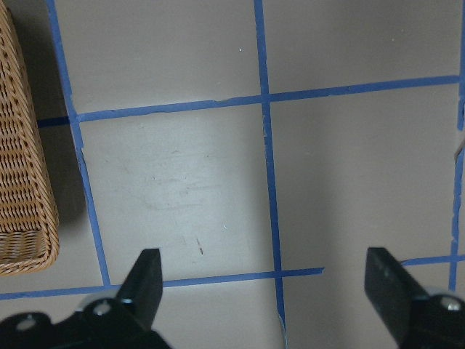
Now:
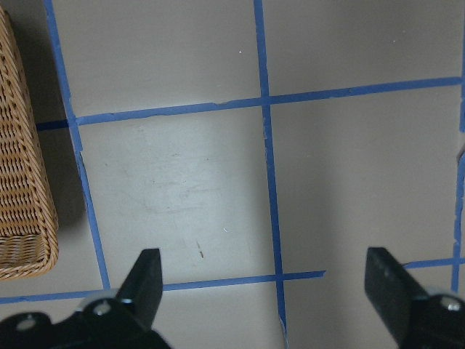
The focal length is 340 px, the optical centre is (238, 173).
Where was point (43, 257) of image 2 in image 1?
[44, 252]
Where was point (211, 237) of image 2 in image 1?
[211, 234]
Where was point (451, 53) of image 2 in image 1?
[449, 52]
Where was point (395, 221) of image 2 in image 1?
[393, 218]
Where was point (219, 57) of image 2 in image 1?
[220, 55]
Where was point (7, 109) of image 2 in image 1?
[9, 105]
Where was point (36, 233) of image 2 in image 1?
[37, 229]
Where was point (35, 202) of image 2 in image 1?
[36, 198]
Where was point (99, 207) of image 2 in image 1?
[100, 204]
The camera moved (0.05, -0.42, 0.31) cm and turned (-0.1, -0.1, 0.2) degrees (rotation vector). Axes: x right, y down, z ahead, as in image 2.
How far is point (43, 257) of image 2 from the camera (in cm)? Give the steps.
In image 1: (44, 252)
Lens distortion: small
Without the rotation = (44, 252) rotated by (0.1, 0.1, -0.2) degrees = (45, 252)
Shift in y = 252 - 257 = -5 px, too small to triangulate
Depth by eye ≈ 39.1 cm
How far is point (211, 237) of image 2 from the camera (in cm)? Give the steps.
In image 1: (211, 234)
Lens distortion: small
Without the rotation = (211, 234) rotated by (0.1, 0.1, -0.2) degrees = (212, 233)
Shift in y = 233 - 237 = -4 px, too small to triangulate
Depth by eye ≈ 45.2 cm
